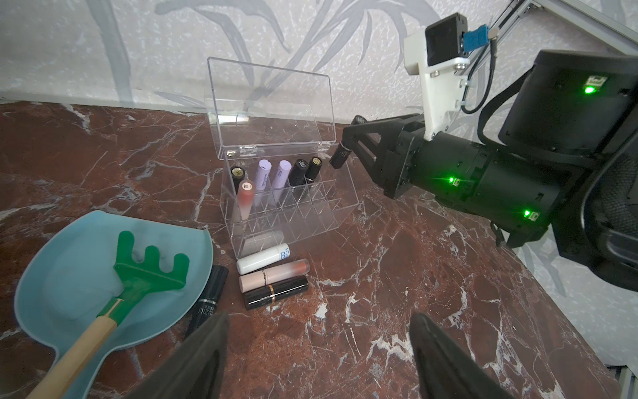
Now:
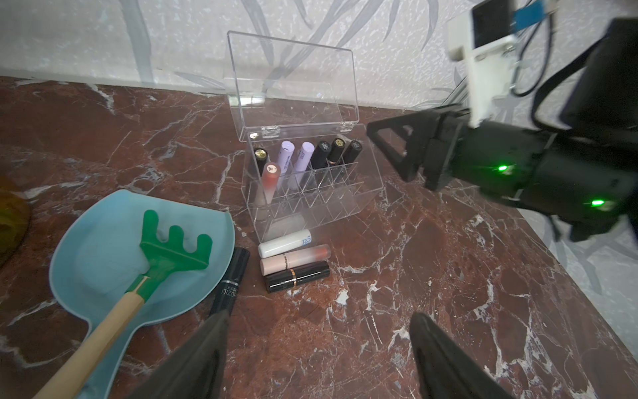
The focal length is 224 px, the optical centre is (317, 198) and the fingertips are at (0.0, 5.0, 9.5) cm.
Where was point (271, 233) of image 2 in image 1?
[247, 249]
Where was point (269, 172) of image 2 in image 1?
[244, 189]
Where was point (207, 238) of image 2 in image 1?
[184, 257]
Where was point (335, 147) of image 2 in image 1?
[312, 165]
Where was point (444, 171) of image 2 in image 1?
[400, 181]
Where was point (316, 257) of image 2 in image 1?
[295, 272]
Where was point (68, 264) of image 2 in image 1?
[35, 290]
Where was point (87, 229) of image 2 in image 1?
[57, 253]
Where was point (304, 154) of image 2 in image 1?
[281, 172]
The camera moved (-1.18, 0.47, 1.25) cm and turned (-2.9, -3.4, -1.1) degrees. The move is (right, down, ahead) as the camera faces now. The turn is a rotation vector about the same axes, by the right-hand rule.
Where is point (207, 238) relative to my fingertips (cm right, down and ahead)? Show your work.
Same point in image 1: (184, 257)
Lens distortion: small
Without the rotation = (184, 257) rotated by (2.9, 3.4, 1.1) degrees = (202, 241)
Parallax in x = 202 − 207 = -5 px, too small to triangulate
Depth by eye ≈ 23.1 cm
Right of the camera ≈ -11.4 cm
Down from the camera ≈ 3.9 cm
From the fingertips = (right, down, depth) − fingertips = (-11.4, 3.9, 23.1) − (0.0, 5.0, 9.5) = (-11.4, -1.1, 13.6) cm
Between the fingers? no
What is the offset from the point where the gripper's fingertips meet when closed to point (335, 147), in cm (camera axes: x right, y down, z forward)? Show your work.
Same point in image 1: (312, 165)
Lens distortion: small
Without the rotation = (312, 165) rotated by (2.9, 3.4, 1.1) degrees = (326, 153)
Parallax in x = 326 − 335 = -9 px, too small to triangulate
Depth by eye ≈ 31.9 cm
Right of the camera ≈ 2.5 cm
Down from the camera ≈ -6.8 cm
From the fingertips = (right, down, depth) − fingertips = (2.5, -6.8, 31.9) − (0.0, 5.0, 9.5) = (2.5, -11.8, 22.4) cm
Between the fingers? no
